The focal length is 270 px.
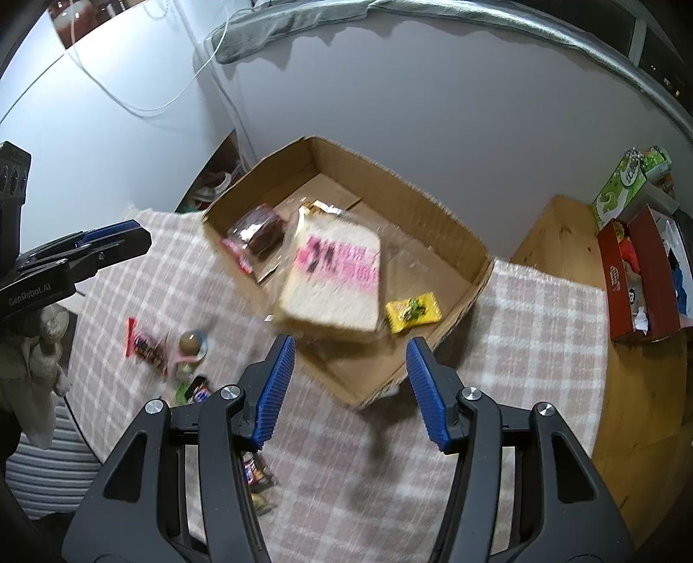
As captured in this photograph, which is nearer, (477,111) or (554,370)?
(554,370)

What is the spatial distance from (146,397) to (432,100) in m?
0.731

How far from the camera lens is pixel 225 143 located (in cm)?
71.5

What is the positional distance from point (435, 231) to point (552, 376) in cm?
19.2

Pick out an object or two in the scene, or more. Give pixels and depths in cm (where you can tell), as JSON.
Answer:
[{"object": "red box", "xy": [640, 277]}, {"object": "green carton", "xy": [619, 190]}, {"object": "open cardboard box", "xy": [433, 216], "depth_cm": 23.3}, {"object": "dark snack bag", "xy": [259, 234], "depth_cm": 26.9}, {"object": "checked cloth", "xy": [541, 312], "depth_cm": 22.2}, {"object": "yellow packet", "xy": [413, 312], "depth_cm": 23.0}]

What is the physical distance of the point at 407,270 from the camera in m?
0.258

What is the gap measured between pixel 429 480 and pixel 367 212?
28.4 centimetres

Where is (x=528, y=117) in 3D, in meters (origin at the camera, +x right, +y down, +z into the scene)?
(0.398, -0.346, 0.412)

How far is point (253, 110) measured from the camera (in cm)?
61.3

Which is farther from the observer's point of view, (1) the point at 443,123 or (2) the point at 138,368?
(1) the point at 443,123

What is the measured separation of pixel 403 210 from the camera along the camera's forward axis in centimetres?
26.1

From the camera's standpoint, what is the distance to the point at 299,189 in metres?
0.329

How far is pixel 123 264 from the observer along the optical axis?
0.340m

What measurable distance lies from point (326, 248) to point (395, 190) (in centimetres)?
9.6

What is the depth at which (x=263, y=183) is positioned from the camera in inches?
11.66

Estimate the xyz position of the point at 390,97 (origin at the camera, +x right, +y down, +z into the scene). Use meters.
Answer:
(0.097, -0.396, 0.500)

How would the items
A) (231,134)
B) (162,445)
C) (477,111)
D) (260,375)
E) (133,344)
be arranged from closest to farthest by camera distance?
(162,445) → (260,375) → (133,344) → (477,111) → (231,134)

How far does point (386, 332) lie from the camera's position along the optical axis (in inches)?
9.28
